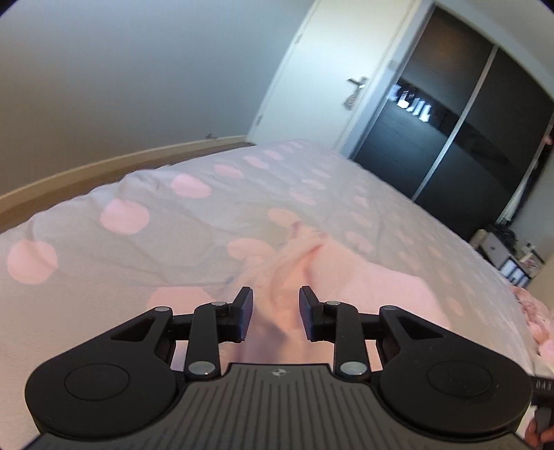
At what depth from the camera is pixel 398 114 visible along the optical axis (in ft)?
6.370

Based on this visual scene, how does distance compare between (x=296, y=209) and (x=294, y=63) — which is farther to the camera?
(x=294, y=63)

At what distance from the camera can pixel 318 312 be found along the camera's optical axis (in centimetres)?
10.2

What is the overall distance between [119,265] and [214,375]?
0.852 ft

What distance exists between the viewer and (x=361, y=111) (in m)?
2.019

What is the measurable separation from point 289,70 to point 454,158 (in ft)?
5.613

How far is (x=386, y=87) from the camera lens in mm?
1854

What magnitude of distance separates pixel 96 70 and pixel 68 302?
106.6cm

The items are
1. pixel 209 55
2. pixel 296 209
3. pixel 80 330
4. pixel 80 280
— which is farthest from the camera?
pixel 209 55

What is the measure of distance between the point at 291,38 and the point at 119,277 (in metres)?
2.407

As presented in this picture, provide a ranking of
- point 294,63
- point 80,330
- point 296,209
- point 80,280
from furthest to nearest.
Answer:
point 294,63 > point 296,209 > point 80,280 > point 80,330

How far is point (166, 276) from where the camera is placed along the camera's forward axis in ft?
0.920

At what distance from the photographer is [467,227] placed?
6.634 feet

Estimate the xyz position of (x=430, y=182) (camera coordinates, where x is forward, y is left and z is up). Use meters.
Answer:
(2.047, -1.383, 0.457)

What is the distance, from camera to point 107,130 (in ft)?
3.283

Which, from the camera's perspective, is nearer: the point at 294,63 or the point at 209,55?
the point at 209,55

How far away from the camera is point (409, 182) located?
2136mm

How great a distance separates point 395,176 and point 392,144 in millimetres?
301

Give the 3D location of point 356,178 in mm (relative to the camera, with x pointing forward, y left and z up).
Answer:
(1106, -348, 241)

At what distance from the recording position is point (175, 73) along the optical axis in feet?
3.754

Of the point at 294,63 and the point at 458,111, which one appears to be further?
the point at 294,63

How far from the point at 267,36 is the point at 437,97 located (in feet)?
4.976

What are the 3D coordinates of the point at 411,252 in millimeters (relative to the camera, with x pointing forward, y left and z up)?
(700, -394, -59)
